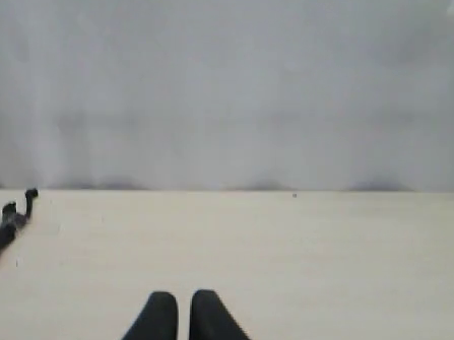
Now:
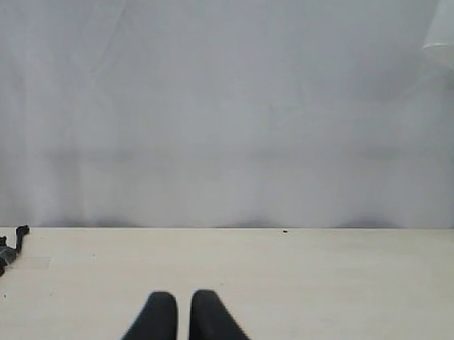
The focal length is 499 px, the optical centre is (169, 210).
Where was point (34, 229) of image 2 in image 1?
[42, 192]
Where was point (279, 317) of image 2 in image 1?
[286, 287]
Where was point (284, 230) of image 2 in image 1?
[294, 194]
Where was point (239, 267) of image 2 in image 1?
[247, 234]
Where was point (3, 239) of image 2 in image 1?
[12, 205]
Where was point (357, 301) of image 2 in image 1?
[363, 271]
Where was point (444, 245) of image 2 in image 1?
[453, 210]
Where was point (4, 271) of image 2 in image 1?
[15, 237]
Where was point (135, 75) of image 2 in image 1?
[143, 35]
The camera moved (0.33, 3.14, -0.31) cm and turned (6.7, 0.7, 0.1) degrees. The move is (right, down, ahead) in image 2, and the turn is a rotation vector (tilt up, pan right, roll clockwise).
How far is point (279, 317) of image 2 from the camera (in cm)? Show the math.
Match in image 1: (286, 287)
Lens distortion: small
Without the rotation = (286, 287) rotated by (-6.7, -0.7, -0.1) degrees = (283, 348)
Shift in y = 348 - 317 = 31 px
Pixels from centre = 348 - 210 = 138 px
Depth = (focal length · move down - pixels from centre · move ahead) / shift = (499 · 3.14 - 138 · (-0.31)) / 31 = (1566.86 - (-42.78)) / 31 = 1609.64 / 31 = 51.9 cm
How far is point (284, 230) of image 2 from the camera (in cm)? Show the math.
Match in image 1: (294, 194)
Lens distortion: small
Without the rotation = (294, 194) rotated by (-6.7, -0.7, -0.1) degrees = (288, 252)
Shift in y = 252 - 230 = 22 px
Pixels from centre = 252 - 210 = 42 px
Depth = (focal length · move down - pixels from centre · move ahead) / shift = (499 · 3.14 - 42 · (-0.31)) / 22 = (1566.86 - (-13.02)) / 22 = 1579.88 / 22 = 71.8 cm
